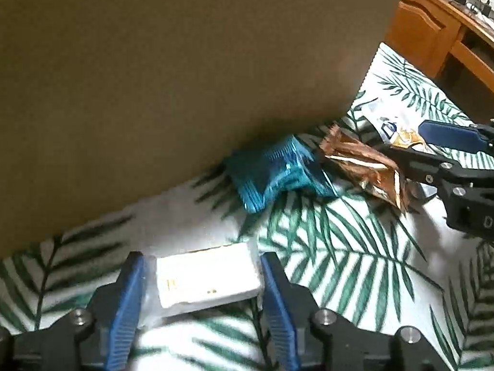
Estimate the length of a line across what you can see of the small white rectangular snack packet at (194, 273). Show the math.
Physical size ~ 2.3 cm
Edges: (191, 252), (201, 309)
Apparent size = sqrt((201 - 191)**2 + (309 - 252)**2) = 58 px
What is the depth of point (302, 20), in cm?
9.8
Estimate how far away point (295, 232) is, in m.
0.140
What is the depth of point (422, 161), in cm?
13.6
